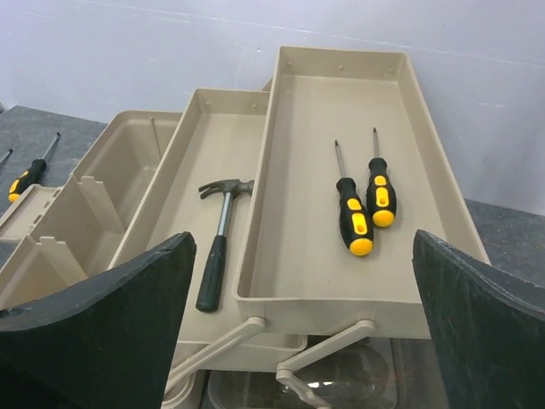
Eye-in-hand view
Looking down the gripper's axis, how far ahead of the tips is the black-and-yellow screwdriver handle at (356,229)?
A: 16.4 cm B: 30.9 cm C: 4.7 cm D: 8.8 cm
D: 8.8 cm
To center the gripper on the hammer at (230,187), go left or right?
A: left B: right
A: left
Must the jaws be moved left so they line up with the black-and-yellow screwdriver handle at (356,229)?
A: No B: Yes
A: No
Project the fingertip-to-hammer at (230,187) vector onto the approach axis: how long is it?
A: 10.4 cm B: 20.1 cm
B: 20.1 cm
